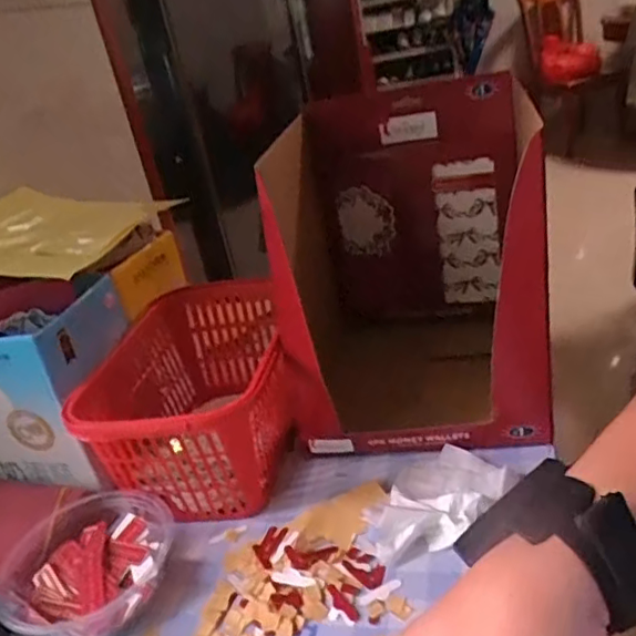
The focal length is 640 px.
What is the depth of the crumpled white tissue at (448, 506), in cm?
45.3
